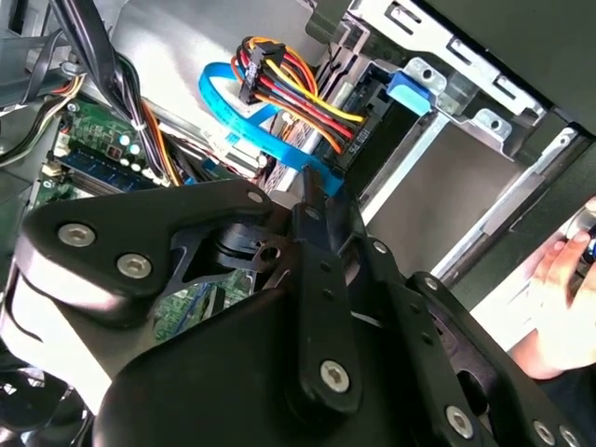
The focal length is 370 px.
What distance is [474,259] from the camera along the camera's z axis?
0.523ft

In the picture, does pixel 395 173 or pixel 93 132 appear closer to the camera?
pixel 395 173

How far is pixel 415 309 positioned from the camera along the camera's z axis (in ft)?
0.32

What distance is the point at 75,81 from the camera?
0.24 metres

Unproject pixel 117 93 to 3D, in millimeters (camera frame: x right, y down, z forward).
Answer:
(-105, -75, 215)

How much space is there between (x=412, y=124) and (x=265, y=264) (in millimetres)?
85

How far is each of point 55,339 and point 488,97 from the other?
0.508ft

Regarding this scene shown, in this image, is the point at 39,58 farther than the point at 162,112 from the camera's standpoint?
No

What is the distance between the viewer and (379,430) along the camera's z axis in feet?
0.22

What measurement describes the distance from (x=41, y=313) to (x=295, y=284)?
0.171ft

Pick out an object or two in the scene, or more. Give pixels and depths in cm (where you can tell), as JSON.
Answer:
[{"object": "blue flat cable", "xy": [262, 138]}, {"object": "carrier", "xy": [410, 91], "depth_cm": 13.5}]

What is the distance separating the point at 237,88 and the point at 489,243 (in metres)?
0.21

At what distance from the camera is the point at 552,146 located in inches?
5.55

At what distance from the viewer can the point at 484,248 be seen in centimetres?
15.8

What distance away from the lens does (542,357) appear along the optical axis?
468 millimetres

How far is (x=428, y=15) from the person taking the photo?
0.12 m

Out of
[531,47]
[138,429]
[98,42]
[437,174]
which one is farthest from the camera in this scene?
[437,174]

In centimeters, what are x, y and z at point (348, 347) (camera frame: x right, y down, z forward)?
(1.0, 2.5, 7.4)
